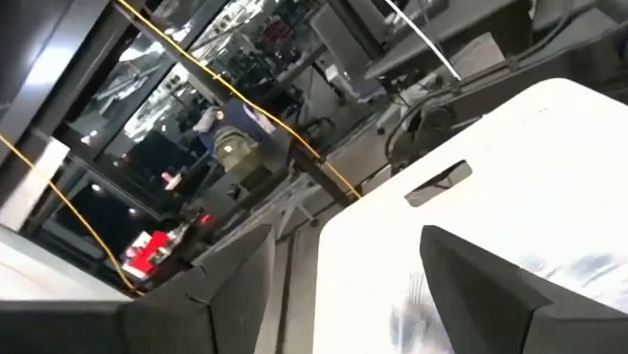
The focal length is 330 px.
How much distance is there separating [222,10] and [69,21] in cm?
125.5

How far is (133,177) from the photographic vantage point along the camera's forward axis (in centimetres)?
353.5

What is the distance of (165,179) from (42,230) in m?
1.600

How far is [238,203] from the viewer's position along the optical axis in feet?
6.138

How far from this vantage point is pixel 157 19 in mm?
3005

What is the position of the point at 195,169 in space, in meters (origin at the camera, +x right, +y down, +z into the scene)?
(-1.274, -0.075, 3.532)

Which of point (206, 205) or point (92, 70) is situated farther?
point (92, 70)

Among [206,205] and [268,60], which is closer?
[206,205]

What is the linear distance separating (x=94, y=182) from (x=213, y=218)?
2.286m

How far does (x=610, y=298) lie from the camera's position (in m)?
0.319

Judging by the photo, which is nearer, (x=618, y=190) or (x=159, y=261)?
(x=618, y=190)

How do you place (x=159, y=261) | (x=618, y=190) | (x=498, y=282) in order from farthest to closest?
1. (x=159, y=261)
2. (x=618, y=190)
3. (x=498, y=282)

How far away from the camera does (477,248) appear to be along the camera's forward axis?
0.084 m

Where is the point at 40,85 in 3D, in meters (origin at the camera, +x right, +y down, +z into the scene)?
(-2.473, -0.822, 2.941)

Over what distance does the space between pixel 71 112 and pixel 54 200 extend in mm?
1084

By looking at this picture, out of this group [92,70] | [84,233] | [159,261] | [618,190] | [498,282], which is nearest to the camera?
[498,282]

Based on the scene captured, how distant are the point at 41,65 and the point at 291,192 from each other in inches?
96.94

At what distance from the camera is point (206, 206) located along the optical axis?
90.87 inches

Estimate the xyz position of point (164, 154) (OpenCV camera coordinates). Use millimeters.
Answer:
(-1583, -235, 3463)

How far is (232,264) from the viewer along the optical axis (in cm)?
7.6

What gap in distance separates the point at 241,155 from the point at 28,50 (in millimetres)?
2111

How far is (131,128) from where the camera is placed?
334.1cm

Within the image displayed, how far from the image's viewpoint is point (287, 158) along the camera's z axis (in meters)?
1.798
